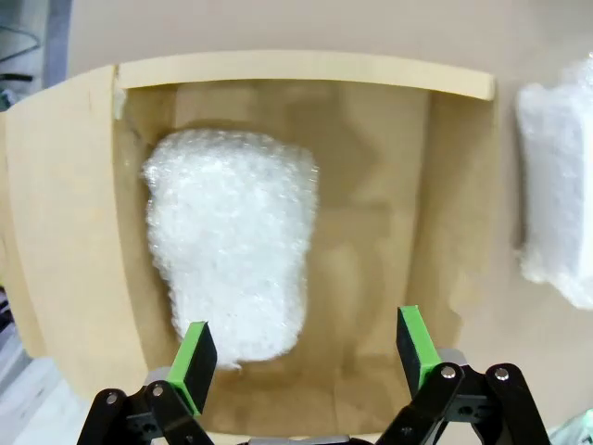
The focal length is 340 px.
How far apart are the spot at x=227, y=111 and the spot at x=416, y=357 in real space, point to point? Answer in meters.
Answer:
0.190 m
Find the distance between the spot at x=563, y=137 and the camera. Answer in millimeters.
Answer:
168 mm
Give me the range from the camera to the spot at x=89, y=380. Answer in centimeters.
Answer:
20.1 cm
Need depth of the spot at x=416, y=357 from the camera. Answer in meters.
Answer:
0.105 m
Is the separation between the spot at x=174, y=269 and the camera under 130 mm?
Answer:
nope
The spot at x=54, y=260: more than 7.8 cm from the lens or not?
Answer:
yep
